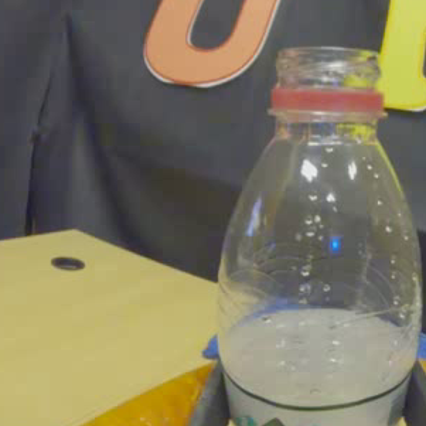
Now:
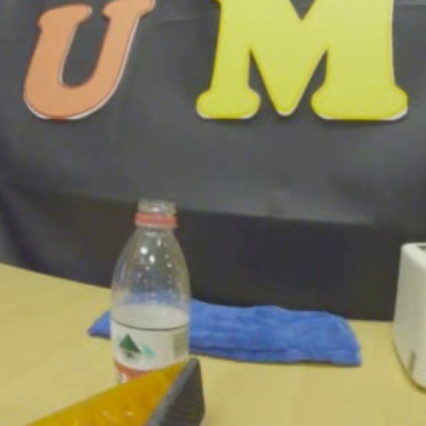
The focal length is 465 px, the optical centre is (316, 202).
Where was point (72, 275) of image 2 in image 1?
[176, 260]
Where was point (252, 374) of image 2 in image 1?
out of view
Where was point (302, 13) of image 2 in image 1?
out of view
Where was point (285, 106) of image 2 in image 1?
out of view
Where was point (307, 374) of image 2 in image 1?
out of view
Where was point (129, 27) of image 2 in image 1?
out of view
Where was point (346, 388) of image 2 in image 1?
out of view
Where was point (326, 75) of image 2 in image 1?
out of view
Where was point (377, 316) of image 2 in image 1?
out of view
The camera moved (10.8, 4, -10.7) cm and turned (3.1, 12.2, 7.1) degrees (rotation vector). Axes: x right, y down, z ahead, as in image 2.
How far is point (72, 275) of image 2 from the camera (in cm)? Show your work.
Match in image 1: (176, 260)
Lens distortion: too large to triangulate
Depth ≈ 84.3 cm
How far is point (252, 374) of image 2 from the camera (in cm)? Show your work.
Match in image 1: out of view, so can't triangulate
Depth ≈ 48.7 cm
